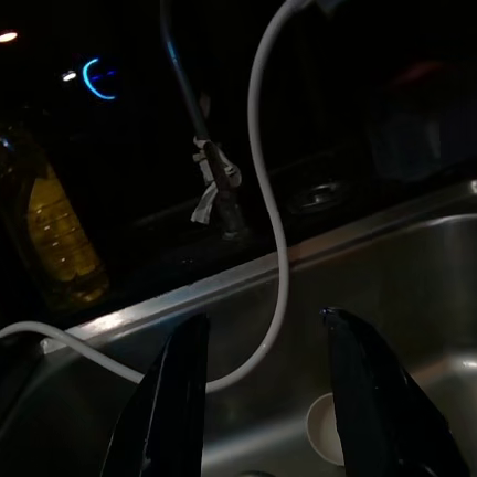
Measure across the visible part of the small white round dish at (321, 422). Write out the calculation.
Physical size ≈ 6.3 cm
Opposite edges: (317, 398), (328, 462)
Apparent size = √((328 − 317)² + (462 − 398)²) = 65 px
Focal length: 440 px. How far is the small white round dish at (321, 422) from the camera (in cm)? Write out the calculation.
Distance from the camera = focal length × physical size ÷ apparent size = 440 × 6.3 ÷ 65 = 42.6 cm
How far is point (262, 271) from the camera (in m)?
0.470
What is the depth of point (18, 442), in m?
0.382
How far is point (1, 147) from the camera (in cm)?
45.0
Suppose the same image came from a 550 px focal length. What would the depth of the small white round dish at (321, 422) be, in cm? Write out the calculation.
Distance from the camera = focal length × physical size ÷ apparent size = 550 × 6.3 ÷ 65 = 53.3 cm
